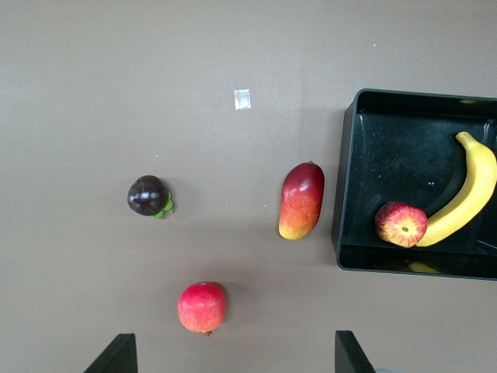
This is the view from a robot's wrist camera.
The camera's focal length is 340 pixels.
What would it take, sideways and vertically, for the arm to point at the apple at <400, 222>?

right by 215 millimetres; up by 19 millimetres

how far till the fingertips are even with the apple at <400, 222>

328 millimetres

